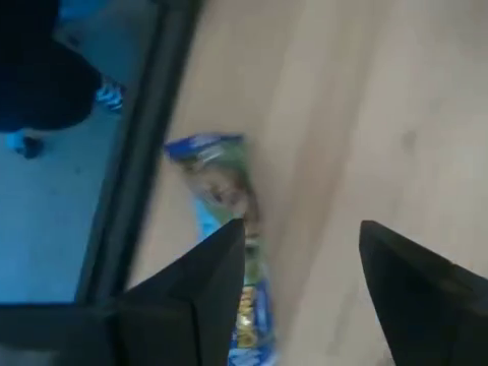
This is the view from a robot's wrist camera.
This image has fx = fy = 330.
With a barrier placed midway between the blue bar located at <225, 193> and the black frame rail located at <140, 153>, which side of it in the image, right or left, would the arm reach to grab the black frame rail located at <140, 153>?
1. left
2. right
1.
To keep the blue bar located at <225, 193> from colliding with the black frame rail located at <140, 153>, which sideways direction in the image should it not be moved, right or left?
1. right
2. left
2.
